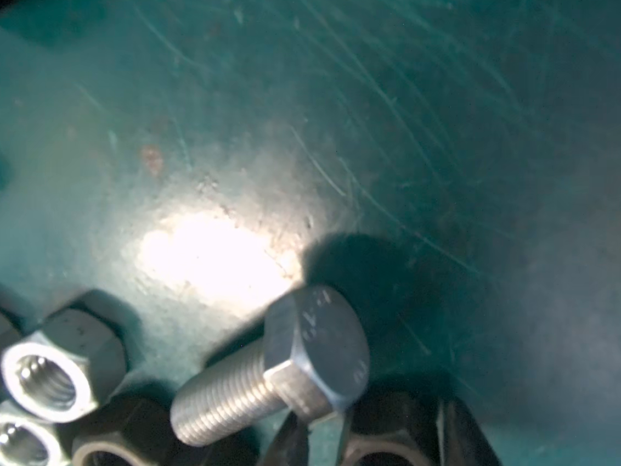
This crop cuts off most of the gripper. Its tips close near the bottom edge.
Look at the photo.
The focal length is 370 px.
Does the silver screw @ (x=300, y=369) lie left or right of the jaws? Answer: left
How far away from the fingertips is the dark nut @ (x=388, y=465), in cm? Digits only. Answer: 0.6
